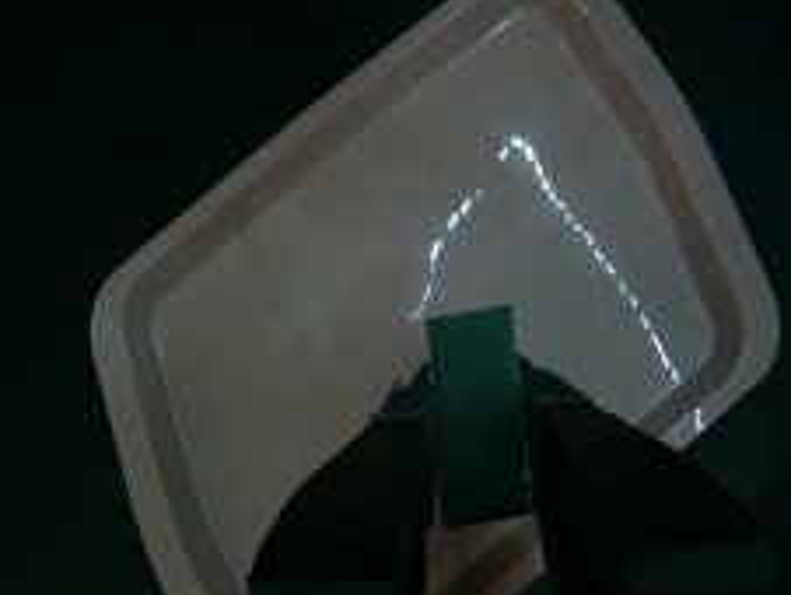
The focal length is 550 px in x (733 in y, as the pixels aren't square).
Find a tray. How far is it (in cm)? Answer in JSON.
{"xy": [519, 148], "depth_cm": 20.5}
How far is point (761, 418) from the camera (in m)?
0.186
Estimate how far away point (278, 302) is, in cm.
20.2
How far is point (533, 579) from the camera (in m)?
0.182
